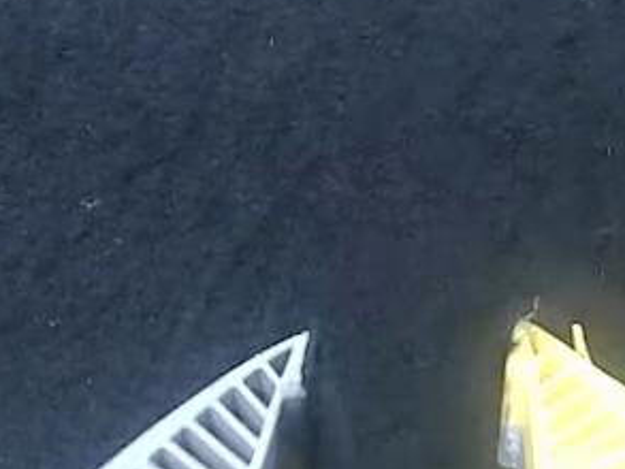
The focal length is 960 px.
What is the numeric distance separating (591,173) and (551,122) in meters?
0.016

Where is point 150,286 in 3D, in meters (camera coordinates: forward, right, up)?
(0.190, -0.030, -0.010)

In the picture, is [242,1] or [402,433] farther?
[242,1]

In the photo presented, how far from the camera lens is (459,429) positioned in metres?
0.170

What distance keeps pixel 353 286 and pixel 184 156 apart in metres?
0.048

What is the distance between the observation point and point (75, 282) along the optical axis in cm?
19.2

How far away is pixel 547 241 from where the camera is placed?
0.628 feet

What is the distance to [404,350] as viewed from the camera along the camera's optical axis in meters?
0.179

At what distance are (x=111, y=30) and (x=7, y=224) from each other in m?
0.057

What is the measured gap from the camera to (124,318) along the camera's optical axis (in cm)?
18.6

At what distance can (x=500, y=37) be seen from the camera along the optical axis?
22.7cm

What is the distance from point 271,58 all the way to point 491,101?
0.052 metres

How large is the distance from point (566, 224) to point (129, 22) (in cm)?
11.3

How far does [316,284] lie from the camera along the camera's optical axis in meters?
0.189

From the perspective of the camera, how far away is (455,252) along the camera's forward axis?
191 mm

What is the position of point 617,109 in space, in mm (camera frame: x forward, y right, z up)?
(212, 69, 29)

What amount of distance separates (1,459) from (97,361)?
0.073 feet

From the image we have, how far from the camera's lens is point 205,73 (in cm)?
22.4

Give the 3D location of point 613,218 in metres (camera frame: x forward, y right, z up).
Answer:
(0.194, 0.062, 0.003)
